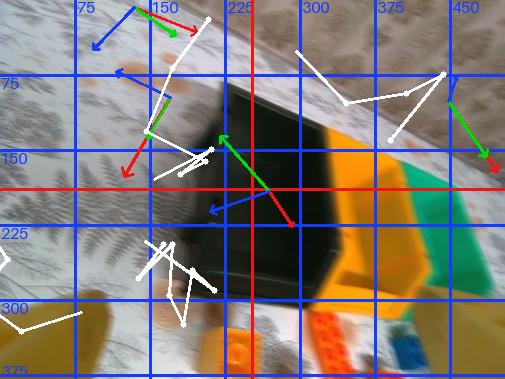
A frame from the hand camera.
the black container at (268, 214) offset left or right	1.2 centimetres to the right
